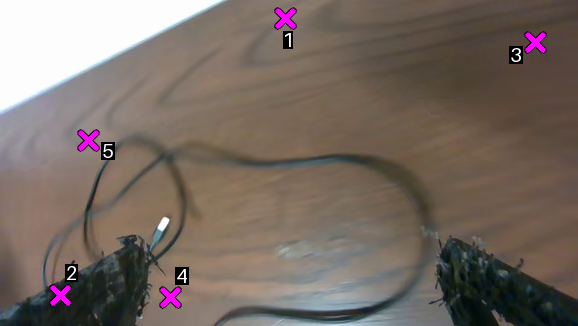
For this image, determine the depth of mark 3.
about 22.6 cm
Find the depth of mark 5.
about 43.6 cm
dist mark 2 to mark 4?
about 30.5 cm
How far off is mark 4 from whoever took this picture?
about 33.3 cm
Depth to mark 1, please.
about 32.4 cm
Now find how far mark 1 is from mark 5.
about 34.2 cm
